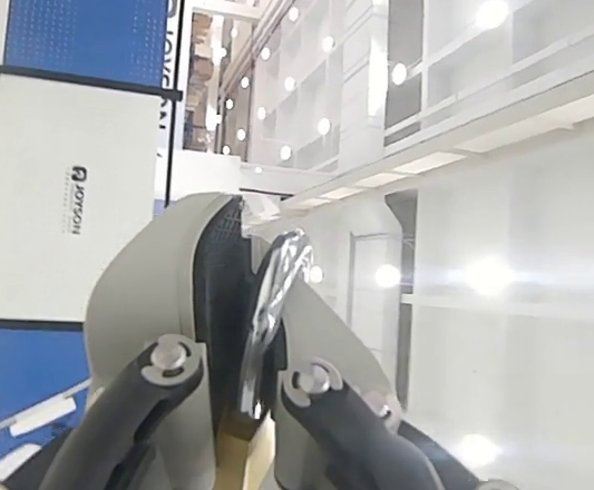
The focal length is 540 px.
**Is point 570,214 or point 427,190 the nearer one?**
Point 570,214

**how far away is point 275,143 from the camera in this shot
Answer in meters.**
6.81 metres

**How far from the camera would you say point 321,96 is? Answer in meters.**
6.57 metres

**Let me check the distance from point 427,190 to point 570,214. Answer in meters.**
1.45 metres

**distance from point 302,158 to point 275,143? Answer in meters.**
0.39 metres

